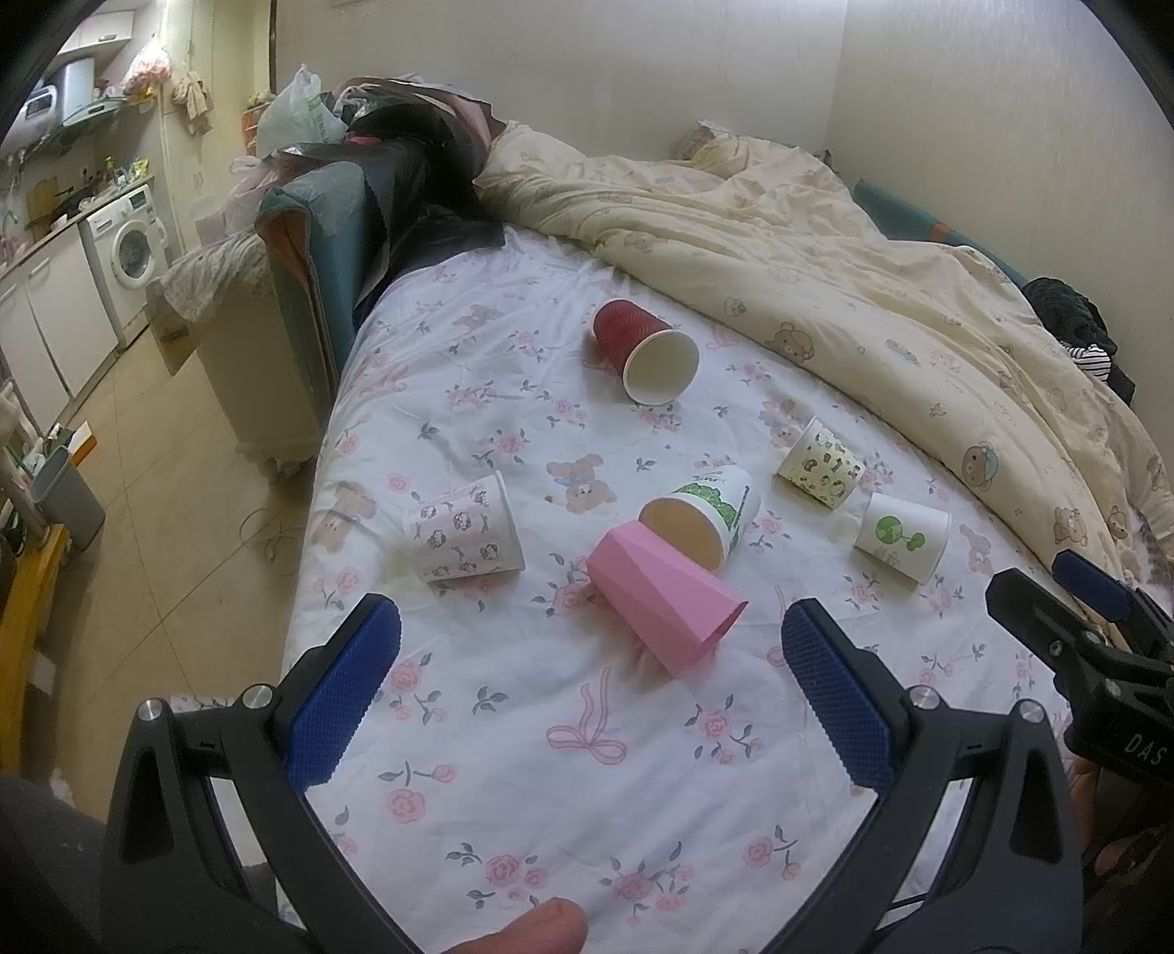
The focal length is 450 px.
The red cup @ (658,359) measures 76 millimetres across.
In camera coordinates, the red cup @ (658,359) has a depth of 445 millimetres.
